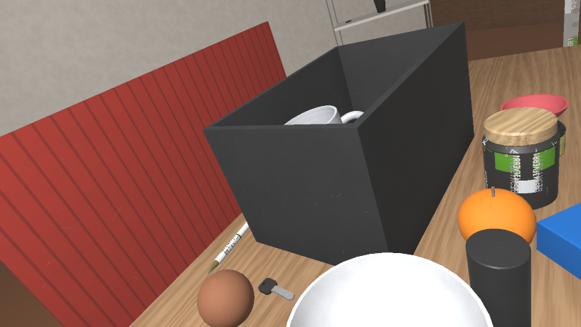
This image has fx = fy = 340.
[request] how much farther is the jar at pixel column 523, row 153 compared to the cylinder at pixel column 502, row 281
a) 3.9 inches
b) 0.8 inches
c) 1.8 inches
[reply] a) 3.9 inches
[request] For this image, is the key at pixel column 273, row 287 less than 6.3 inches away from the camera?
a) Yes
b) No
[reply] b) No
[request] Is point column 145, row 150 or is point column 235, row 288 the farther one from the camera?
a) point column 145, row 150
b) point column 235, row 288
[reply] a) point column 145, row 150
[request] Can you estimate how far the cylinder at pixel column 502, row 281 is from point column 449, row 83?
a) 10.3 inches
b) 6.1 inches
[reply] a) 10.3 inches
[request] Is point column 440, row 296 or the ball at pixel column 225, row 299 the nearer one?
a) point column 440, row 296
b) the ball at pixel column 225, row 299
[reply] a) point column 440, row 296
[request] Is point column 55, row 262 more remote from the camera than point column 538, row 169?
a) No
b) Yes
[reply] b) Yes
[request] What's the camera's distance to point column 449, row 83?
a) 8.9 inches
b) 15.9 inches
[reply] b) 15.9 inches
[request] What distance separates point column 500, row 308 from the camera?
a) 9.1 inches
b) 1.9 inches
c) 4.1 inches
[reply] a) 9.1 inches
